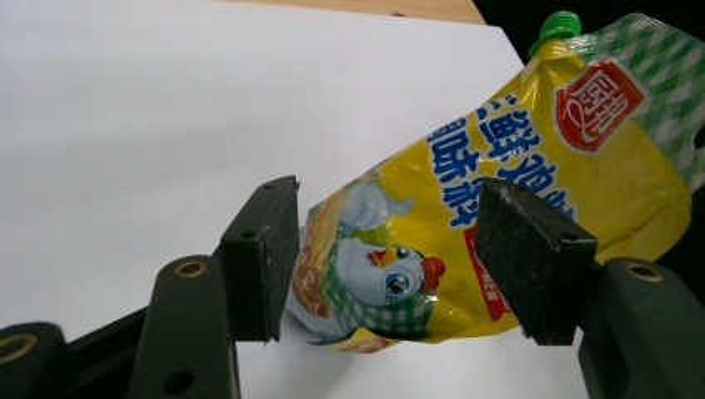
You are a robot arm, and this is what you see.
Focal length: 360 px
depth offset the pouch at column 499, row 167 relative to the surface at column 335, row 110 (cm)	-15.0
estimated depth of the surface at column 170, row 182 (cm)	20.4
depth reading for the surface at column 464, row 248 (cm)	14.8
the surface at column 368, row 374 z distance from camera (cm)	22.9
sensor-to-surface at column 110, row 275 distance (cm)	17.2
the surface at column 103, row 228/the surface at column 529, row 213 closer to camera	surface at column 529, row 213
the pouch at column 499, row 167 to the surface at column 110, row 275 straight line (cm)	18.7
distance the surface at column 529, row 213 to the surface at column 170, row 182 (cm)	18.9
